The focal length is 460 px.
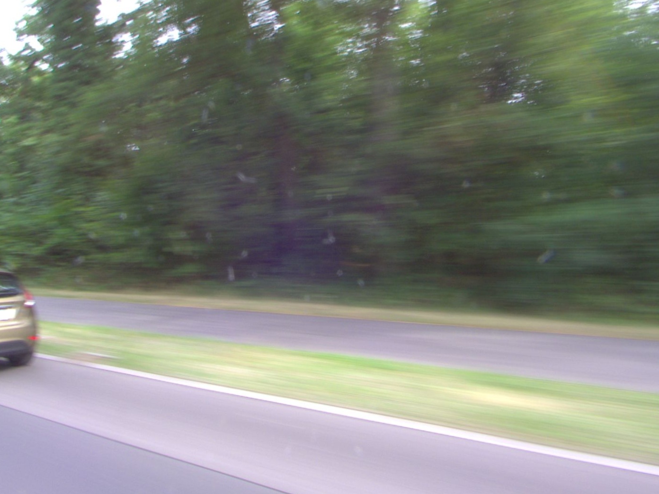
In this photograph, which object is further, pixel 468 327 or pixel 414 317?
pixel 414 317

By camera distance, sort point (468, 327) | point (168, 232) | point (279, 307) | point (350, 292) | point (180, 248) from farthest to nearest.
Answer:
1. point (180, 248)
2. point (168, 232)
3. point (350, 292)
4. point (279, 307)
5. point (468, 327)

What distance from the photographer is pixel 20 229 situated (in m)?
20.1

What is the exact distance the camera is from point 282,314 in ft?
35.4

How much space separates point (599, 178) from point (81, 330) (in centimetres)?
1162

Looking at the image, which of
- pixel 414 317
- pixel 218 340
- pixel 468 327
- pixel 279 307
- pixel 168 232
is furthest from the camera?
pixel 168 232

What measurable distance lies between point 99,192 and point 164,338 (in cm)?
1306

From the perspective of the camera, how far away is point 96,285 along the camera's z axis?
17265 mm

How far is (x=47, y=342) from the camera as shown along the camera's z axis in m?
5.62

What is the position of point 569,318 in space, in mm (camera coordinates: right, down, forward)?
(4941, 1432, 10062)

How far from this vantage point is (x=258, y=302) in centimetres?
1261

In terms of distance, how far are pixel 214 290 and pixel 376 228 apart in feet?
18.0

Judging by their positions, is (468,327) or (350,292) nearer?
(468,327)

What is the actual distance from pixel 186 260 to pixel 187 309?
497cm

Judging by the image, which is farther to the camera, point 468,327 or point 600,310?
point 600,310

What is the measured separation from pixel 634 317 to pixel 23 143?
913 inches

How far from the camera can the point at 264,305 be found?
12.2m

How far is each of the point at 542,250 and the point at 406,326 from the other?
3330 millimetres

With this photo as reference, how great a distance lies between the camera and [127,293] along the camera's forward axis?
608 inches

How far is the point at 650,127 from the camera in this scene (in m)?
10.6

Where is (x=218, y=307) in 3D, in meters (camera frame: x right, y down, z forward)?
(-2.94, 1.53, 12.02)

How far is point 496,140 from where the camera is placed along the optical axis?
34.1 feet

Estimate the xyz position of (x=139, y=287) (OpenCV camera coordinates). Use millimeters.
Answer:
(-6732, 1400, 15972)
